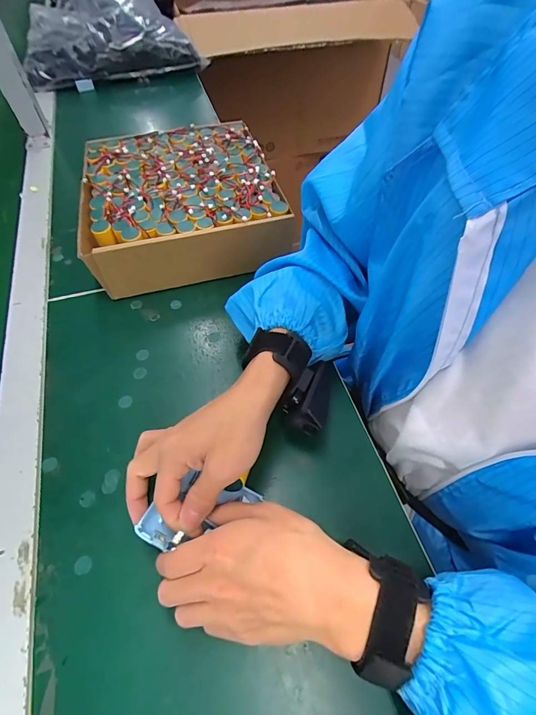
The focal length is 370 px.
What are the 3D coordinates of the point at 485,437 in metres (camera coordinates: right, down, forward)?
(0.134, 0.050, 0.227)

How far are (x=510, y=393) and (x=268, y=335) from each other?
17.3 cm

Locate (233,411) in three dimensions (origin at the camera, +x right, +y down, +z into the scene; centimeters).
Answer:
(-2.5, 3.9, 26.9)

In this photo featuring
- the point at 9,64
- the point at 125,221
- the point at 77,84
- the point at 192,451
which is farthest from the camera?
the point at 77,84

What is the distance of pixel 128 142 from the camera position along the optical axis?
19.47 inches

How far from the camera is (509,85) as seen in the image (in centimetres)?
17.7

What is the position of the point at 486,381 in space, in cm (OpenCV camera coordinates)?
(13.2, 1.4, 22.2)

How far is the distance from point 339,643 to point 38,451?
11.57 inches

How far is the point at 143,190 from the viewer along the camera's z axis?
1.438ft

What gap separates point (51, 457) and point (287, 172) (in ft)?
4.177

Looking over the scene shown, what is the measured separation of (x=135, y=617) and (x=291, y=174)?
1.386 metres

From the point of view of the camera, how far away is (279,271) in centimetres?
32.9

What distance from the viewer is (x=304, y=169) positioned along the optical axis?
1.358 metres

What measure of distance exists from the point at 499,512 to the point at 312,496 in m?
0.141

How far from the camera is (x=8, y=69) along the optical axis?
0.544 metres

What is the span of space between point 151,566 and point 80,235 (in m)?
0.329

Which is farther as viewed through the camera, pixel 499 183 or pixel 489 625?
pixel 489 625

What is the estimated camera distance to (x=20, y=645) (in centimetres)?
25.9

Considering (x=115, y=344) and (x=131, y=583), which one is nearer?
(x=131, y=583)

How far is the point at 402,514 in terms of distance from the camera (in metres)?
0.308

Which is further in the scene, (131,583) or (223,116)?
(223,116)

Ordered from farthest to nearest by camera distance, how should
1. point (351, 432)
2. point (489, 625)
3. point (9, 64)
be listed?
1. point (9, 64)
2. point (351, 432)
3. point (489, 625)

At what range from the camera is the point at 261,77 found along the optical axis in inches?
38.37
